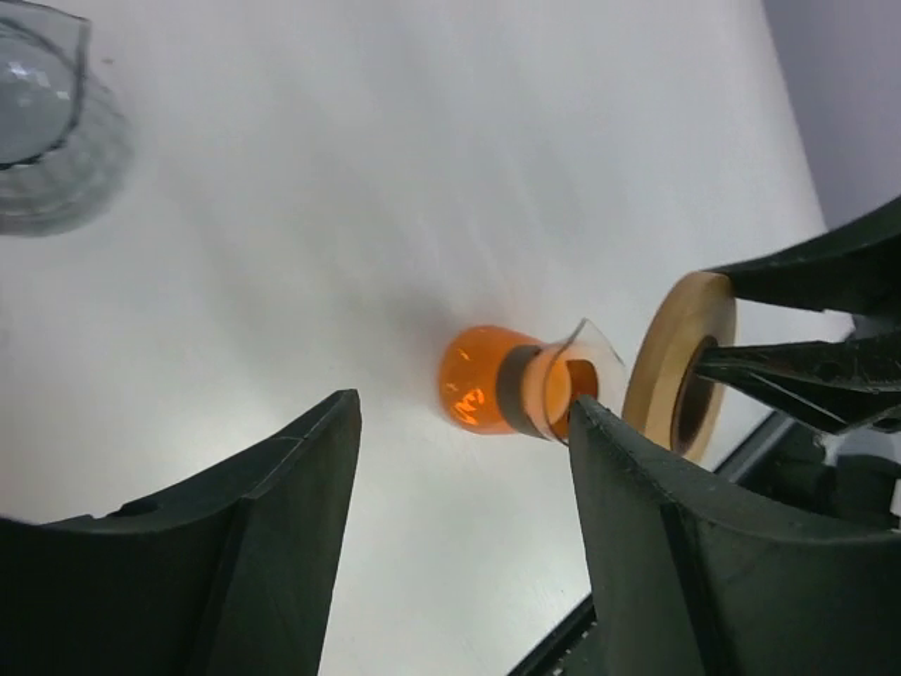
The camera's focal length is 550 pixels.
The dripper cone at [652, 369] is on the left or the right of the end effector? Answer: right
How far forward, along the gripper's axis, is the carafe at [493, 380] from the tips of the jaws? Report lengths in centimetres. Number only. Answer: 14.7
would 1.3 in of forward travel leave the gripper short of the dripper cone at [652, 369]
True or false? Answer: True
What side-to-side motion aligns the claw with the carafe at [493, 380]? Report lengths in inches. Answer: right: 0.9
